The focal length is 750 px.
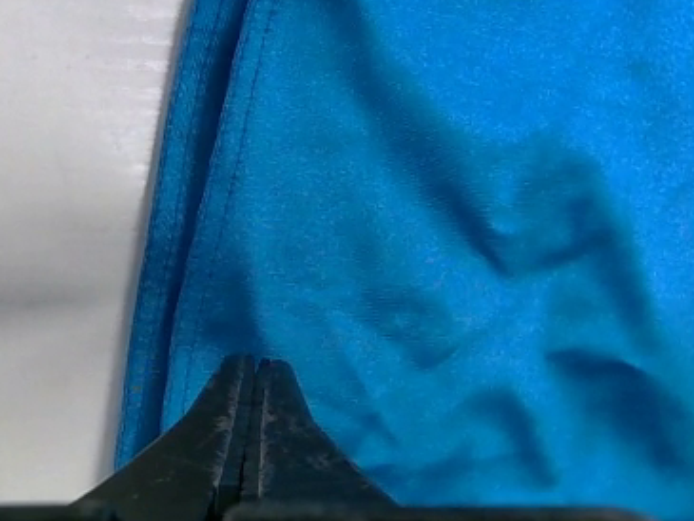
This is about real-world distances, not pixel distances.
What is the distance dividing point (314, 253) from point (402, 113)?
0.129 ft

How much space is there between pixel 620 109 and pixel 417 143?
6.5cm

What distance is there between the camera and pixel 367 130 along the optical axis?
0.176 m

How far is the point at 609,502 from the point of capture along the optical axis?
28.0 cm

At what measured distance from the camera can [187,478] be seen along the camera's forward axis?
0.084 m

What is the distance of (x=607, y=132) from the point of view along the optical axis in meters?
0.210

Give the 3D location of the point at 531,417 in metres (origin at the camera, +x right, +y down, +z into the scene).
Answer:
(0.059, 0.051, 0.243)

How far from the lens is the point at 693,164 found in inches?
9.14

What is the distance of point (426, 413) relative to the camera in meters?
0.221

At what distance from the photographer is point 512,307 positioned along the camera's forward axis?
22.1 cm

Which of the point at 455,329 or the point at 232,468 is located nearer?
the point at 232,468

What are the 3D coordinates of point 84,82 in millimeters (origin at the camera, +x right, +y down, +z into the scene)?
(-52, -35, 145)

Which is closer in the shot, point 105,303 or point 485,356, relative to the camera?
point 105,303

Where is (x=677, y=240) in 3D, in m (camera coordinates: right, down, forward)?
(0.104, -0.006, 0.242)

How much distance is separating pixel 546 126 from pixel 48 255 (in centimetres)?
12.8

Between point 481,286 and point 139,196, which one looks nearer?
point 139,196

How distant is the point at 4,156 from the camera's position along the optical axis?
14.3cm

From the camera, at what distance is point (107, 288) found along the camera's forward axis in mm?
164

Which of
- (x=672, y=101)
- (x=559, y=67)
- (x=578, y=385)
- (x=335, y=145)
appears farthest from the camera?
(x=578, y=385)

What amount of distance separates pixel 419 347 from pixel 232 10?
0.104 meters

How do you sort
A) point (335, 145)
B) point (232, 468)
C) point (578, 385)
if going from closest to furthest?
point (232, 468) < point (335, 145) < point (578, 385)

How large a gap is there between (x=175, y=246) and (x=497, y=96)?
87mm

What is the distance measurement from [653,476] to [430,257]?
0.152 meters
